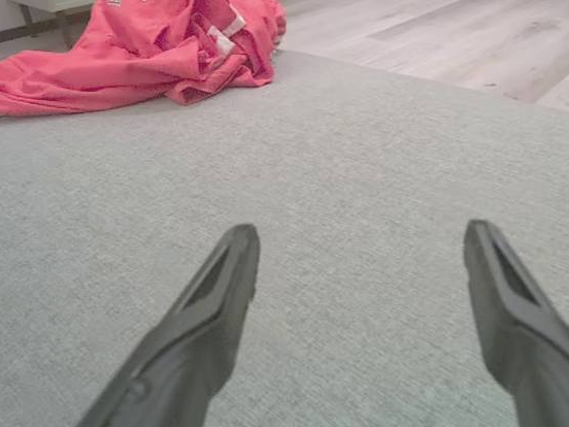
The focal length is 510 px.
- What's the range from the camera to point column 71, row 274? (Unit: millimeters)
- 275 millimeters
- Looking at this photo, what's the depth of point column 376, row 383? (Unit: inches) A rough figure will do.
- 7 inches
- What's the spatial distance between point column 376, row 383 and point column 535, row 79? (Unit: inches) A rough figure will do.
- 56 inches
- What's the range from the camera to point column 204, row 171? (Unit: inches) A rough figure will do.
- 13 inches
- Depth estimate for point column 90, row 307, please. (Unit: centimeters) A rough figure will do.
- 25 centimeters
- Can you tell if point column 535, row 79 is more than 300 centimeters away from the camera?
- No
